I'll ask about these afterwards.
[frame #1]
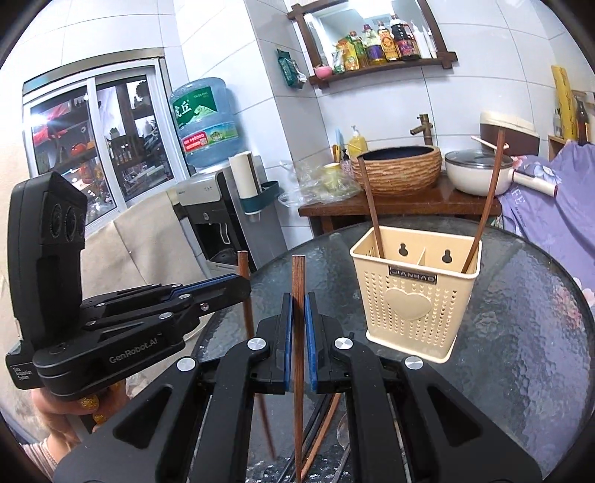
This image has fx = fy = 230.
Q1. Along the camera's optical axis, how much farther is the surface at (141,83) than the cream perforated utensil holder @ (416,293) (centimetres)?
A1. 56.2

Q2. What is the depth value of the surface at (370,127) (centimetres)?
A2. 103.5

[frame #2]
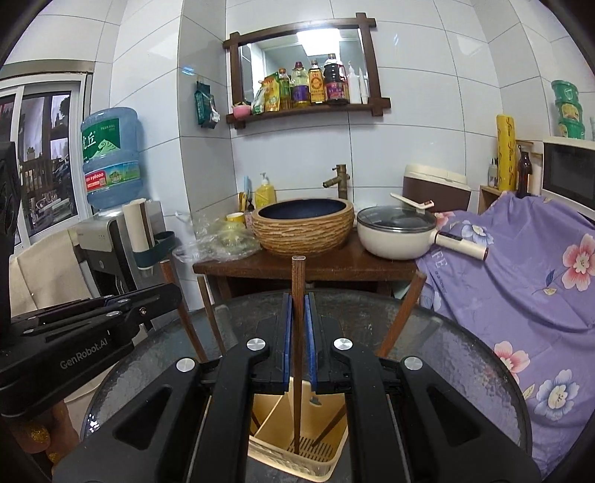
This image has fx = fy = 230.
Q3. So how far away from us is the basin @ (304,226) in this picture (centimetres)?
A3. 69.5

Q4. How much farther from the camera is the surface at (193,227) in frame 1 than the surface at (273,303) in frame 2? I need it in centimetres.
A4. 47.3

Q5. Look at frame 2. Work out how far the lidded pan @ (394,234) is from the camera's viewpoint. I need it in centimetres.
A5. 62.3

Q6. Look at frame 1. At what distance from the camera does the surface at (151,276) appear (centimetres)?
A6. 87.4

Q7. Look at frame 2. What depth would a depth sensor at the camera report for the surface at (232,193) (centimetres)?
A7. 111.3

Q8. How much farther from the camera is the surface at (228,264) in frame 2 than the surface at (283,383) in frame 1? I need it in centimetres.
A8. 73.1

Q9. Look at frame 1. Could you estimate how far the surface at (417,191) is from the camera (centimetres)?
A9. 73.6

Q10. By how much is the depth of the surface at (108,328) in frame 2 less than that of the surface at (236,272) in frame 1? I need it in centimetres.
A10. 94.6

